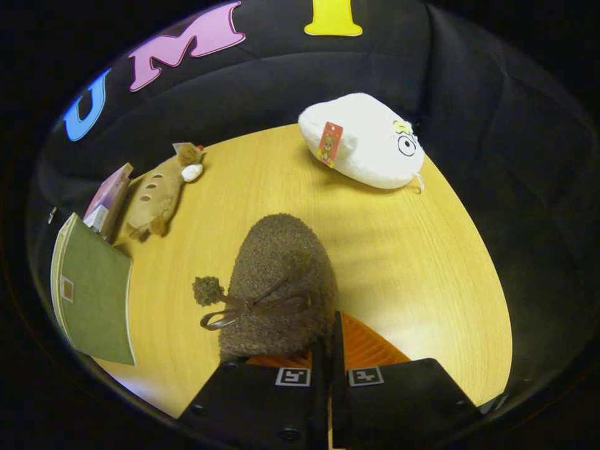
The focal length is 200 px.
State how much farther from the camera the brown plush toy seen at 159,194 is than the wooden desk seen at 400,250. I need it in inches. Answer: By about 4 inches.
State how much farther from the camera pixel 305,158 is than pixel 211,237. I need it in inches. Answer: By about 3 inches.
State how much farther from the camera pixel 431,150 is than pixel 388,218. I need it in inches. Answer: By about 13 inches.
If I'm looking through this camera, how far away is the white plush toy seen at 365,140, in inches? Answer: That's 8 inches.
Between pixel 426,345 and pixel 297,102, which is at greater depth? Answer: Looks like pixel 297,102.
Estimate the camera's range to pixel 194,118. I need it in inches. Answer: Depth: 19 inches.
